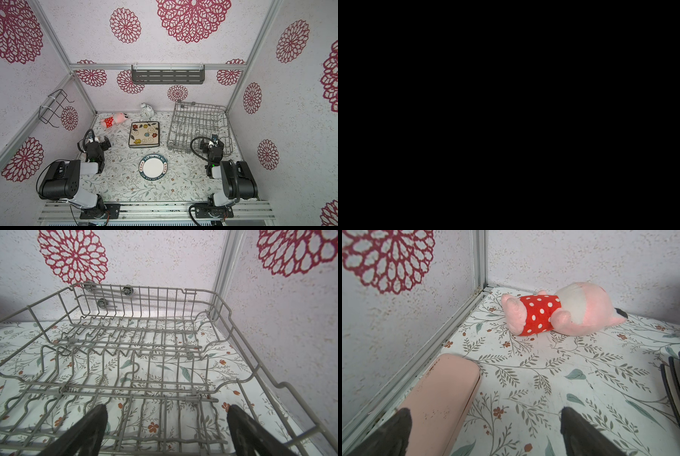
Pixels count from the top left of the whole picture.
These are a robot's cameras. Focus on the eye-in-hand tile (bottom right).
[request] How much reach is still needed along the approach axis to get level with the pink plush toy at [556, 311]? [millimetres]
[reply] 177 mm forward.
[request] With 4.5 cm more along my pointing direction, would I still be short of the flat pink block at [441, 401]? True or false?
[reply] True.
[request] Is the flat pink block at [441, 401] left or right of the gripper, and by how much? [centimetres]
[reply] 5.2 cm to the left or so.
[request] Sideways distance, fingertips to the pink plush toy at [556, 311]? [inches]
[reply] Maybe 4.6 in to the right.
